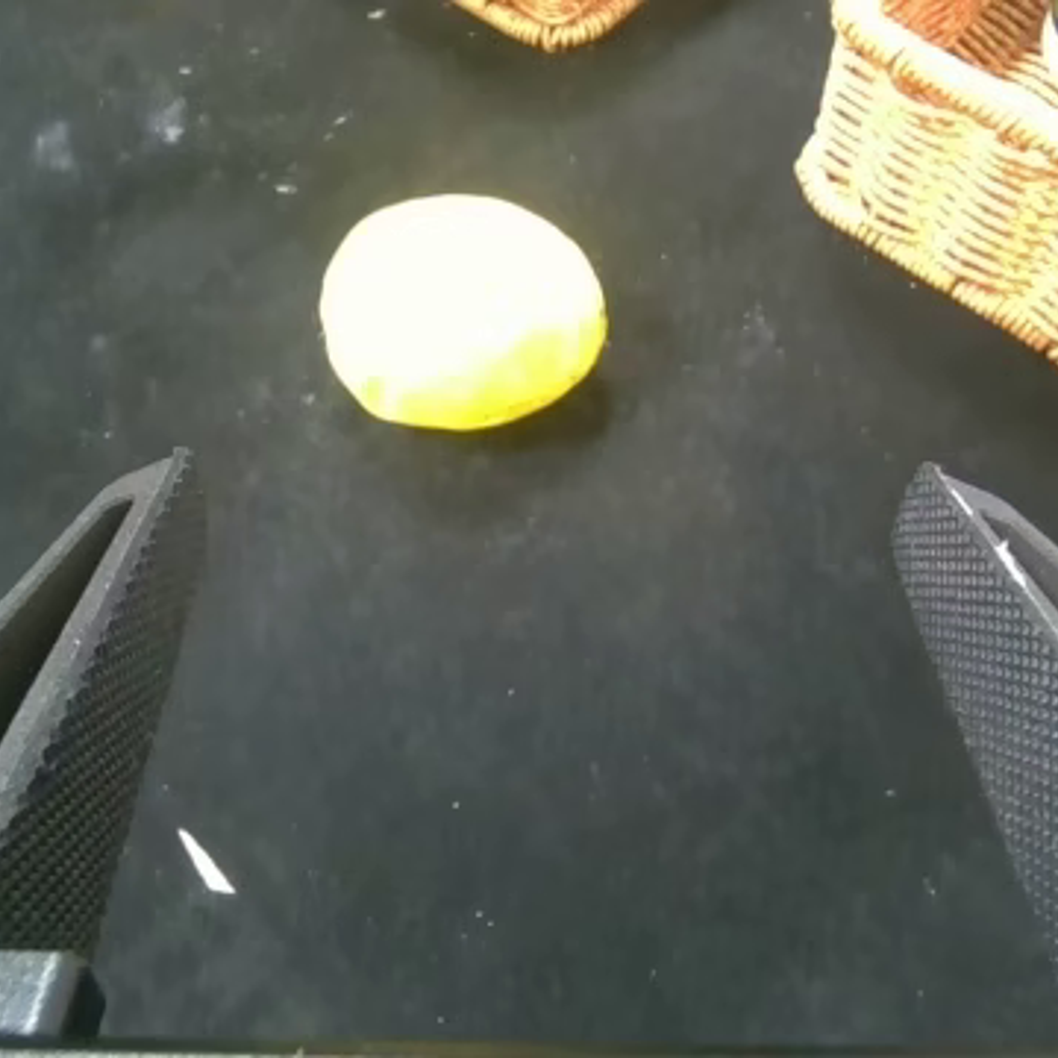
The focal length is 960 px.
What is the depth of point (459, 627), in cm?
27.0
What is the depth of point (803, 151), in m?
0.319
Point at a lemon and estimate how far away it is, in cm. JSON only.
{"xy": [462, 310], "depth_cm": 25.2}
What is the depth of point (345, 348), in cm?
26.6
